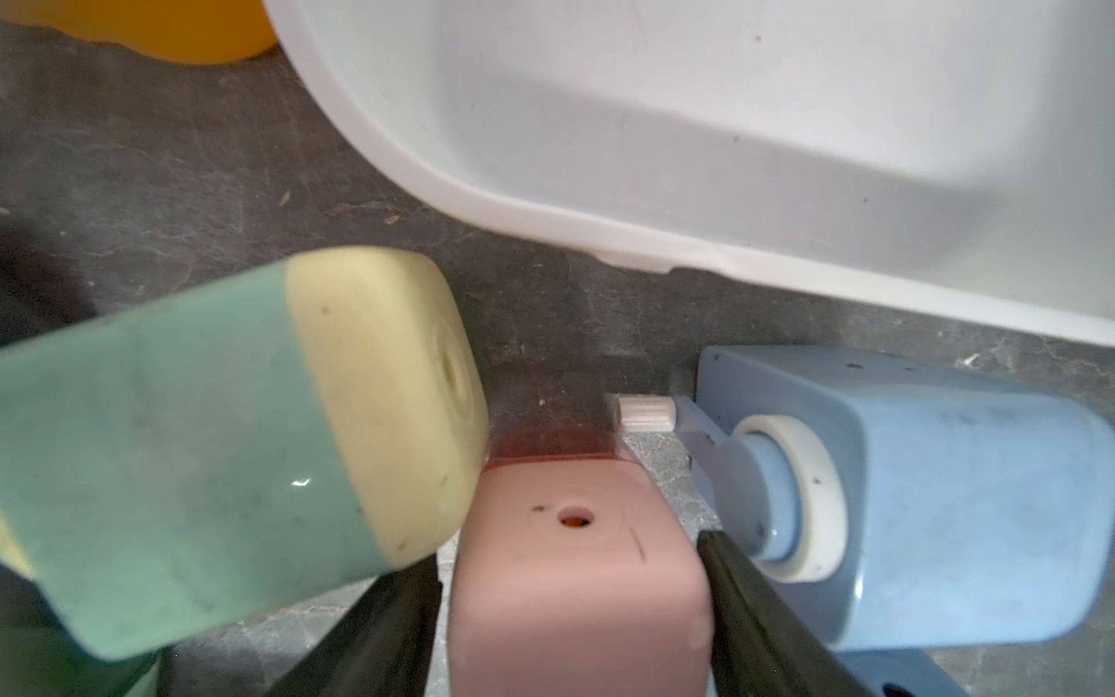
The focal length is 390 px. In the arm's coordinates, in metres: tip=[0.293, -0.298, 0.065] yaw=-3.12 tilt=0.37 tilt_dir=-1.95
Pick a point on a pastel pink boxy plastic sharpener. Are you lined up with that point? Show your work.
Pastel pink boxy plastic sharpener: at (572, 604)
Going straight down, the gripper lands at: (562, 558)
Error right in the image ≈ -0.002 m
Error up in the image ≈ 0.009 m (measured in the arm's xy plane; from this camera angle, the point appears below the landing spot)
Image right, in the arm's axes = (cos(yaw), sin(yaw)) = (cos(-3.12), sin(-3.12)) = (-1.000, -0.022)
Image up, in the arm's axes = (-sin(yaw), cos(yaw)) = (0.022, -1.000)
Move = error right * image right + error up * image up = -0.002 * (-1.000, -0.022) + 0.009 * (0.022, -1.000) = (0.002, -0.009) m
Goal = tip + move = (0.293, -0.298) + (0.002, -0.009) = (0.295, -0.307) m
Length of the move = sqrt(0.002^2 + (-0.009)^2) = 0.009 m
Lined up (within 0.02 m)? 0.009 < 0.02, so yes
